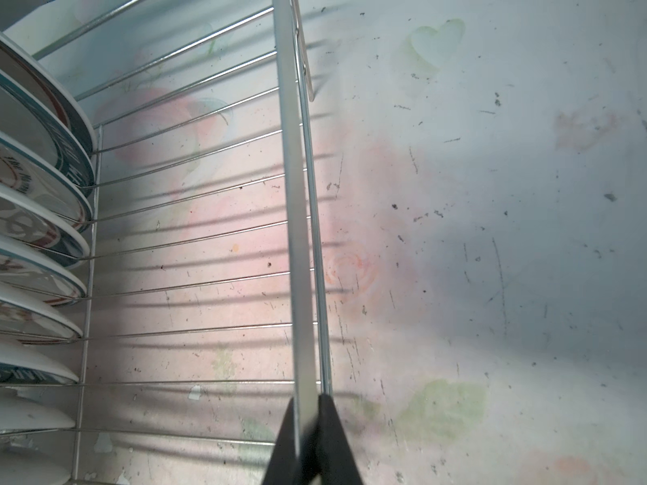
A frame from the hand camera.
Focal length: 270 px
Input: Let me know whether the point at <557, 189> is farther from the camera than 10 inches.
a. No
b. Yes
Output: a. No
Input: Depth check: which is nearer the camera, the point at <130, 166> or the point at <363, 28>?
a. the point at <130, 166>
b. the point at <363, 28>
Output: b. the point at <363, 28>
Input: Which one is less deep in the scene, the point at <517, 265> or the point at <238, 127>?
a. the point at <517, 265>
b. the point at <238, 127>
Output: a. the point at <517, 265>
